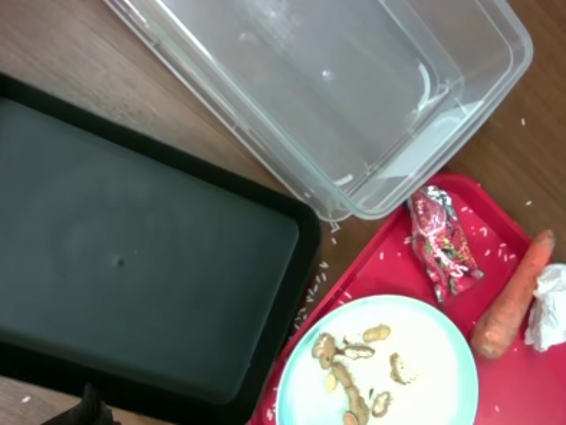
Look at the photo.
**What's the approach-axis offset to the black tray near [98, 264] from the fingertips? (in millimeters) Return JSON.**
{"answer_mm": 241}

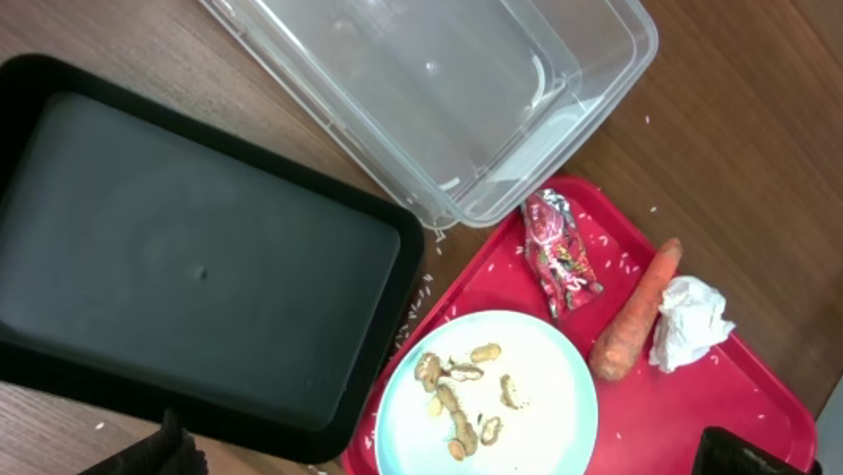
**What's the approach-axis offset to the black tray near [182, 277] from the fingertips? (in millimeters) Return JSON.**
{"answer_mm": 241}

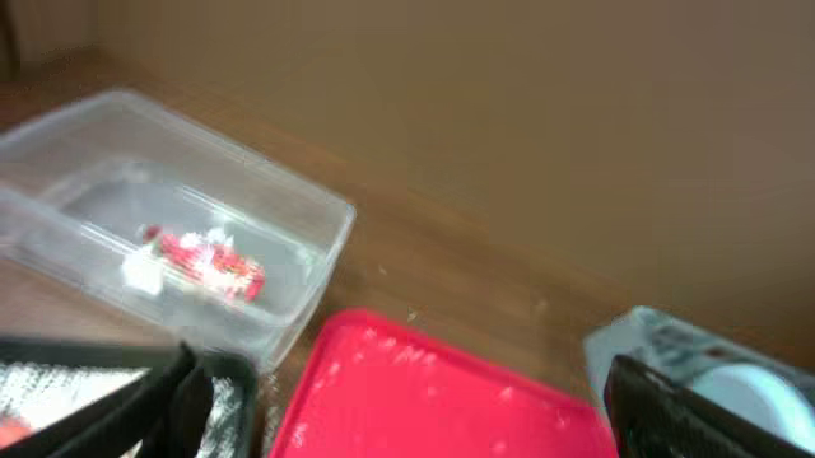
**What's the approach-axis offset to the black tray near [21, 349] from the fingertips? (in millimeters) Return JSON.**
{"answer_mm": 188}

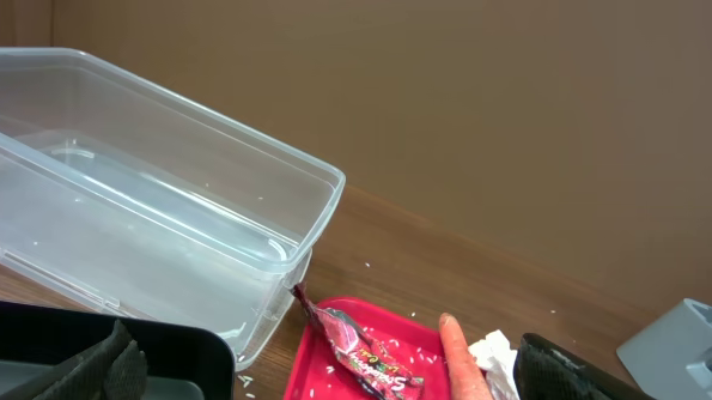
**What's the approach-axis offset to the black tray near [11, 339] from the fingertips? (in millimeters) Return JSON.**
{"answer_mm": 94}

